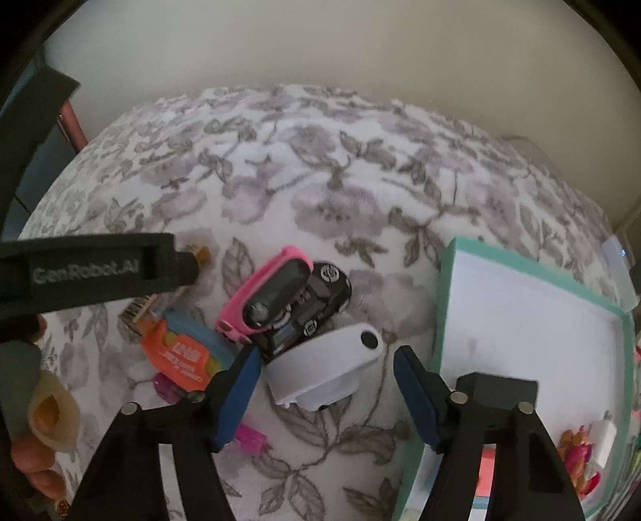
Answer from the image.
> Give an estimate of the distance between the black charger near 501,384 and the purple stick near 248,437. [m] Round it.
0.14 m
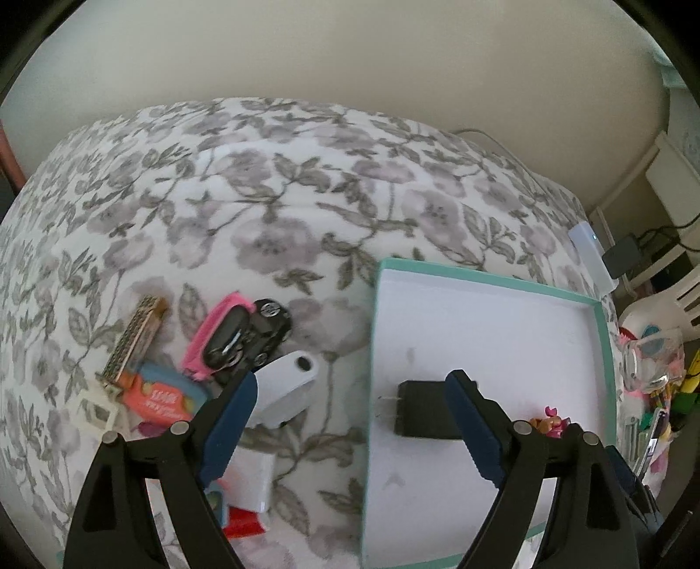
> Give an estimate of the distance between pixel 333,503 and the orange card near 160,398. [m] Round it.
0.14 m
